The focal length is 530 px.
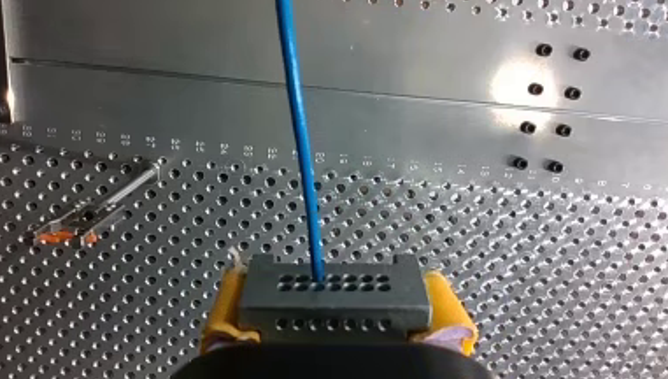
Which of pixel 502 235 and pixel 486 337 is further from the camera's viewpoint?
pixel 486 337

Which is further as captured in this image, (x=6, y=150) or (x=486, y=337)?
(x=486, y=337)

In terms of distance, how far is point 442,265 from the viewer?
0.47 metres

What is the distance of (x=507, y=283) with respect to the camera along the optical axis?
476 millimetres

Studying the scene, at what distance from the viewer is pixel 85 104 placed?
0.42 m

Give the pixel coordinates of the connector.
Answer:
(335,293)

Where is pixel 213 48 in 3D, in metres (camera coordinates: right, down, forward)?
(-0.094, -0.110, 0.416)

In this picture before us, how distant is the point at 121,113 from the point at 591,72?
0.38m

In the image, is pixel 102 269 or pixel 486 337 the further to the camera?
pixel 486 337

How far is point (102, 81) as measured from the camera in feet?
1.38

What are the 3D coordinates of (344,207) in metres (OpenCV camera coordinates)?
(0.009, 0.016, 0.454)

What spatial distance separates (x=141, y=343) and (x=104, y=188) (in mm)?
148

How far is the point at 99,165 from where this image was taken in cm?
44.1

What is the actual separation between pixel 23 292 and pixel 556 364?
0.49 m

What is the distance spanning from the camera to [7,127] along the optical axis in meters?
0.43

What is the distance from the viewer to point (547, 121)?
0.44 m

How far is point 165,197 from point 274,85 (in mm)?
133

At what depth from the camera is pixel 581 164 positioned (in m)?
0.45
